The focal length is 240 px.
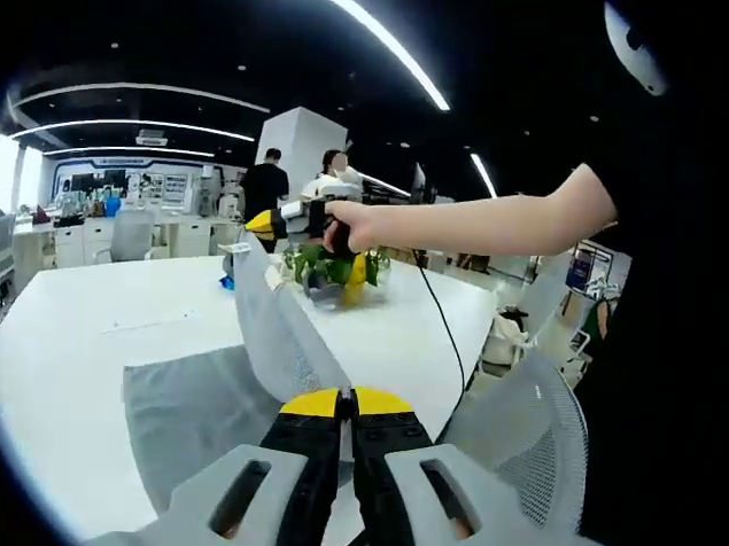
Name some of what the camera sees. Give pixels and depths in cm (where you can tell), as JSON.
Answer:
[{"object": "potted plant", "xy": [335, 268], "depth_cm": 79.2}, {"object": "white table", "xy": [100, 366]}, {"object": "grey towel", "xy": [192, 412], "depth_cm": 23.9}]

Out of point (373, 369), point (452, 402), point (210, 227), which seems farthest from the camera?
point (210, 227)

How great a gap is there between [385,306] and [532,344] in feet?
2.52

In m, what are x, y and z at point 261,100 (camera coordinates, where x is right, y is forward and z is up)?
(-1.637, 2.938, 2.824)

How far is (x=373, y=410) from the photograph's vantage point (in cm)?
8.4

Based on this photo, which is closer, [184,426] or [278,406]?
[184,426]

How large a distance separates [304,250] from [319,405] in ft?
2.55

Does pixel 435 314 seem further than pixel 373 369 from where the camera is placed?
Yes

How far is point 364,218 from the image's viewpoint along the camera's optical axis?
32.0cm

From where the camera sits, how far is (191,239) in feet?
7.27

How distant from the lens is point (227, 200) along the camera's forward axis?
3.17 metres

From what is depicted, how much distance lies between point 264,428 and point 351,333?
1.240 ft

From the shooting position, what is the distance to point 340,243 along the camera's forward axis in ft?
1.17

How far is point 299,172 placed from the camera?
3.28m

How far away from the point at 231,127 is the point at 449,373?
5575 millimetres

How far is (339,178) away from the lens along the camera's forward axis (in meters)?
0.37

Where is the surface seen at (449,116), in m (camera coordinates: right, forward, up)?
(1.245, 2.812, 2.253)

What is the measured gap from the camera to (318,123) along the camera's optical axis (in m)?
3.27
